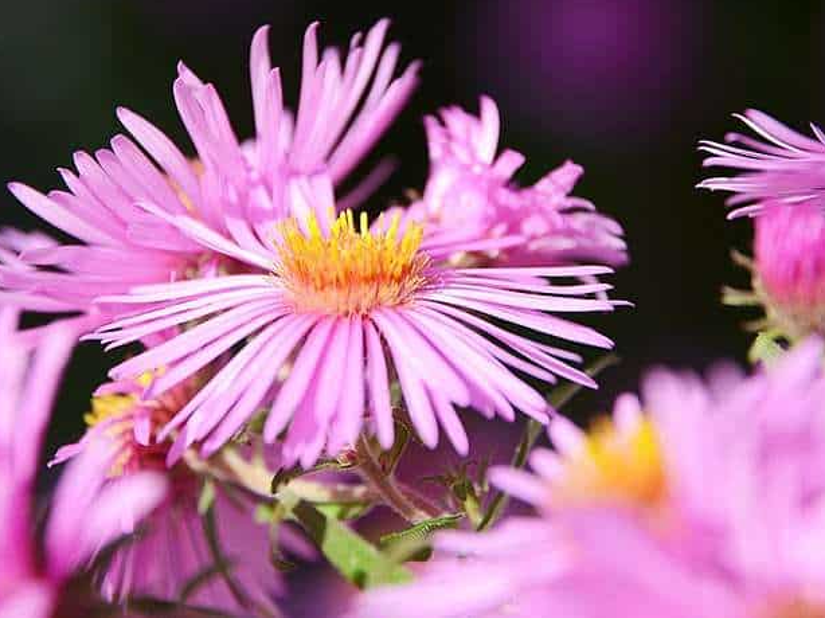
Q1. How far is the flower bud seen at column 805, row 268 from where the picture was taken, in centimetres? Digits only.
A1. 15.7

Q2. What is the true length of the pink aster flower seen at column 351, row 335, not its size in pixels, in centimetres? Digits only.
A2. 4.0

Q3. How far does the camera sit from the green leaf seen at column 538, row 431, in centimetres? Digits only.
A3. 15.5

